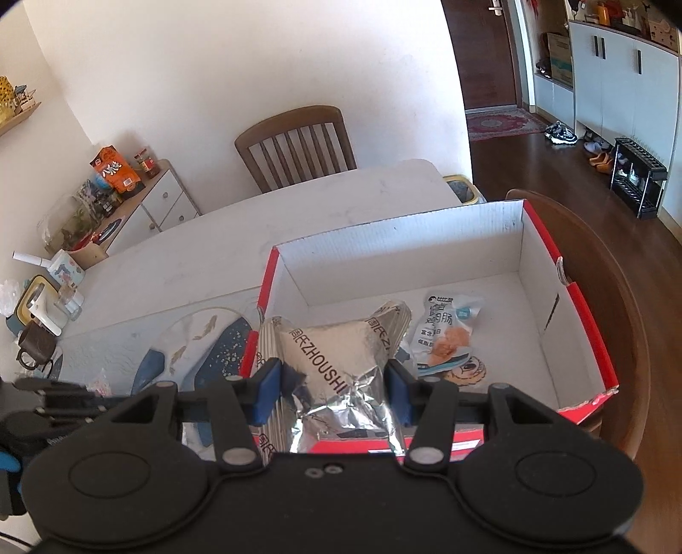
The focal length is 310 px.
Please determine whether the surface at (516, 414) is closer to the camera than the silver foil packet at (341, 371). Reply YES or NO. YES
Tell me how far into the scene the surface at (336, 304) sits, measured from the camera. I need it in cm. 40.0 centimetres
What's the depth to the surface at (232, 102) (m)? 1.059 metres
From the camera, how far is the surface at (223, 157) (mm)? 1239 millimetres
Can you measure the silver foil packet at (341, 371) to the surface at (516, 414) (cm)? 7.6 centimetres
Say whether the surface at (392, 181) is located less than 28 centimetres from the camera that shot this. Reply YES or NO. NO
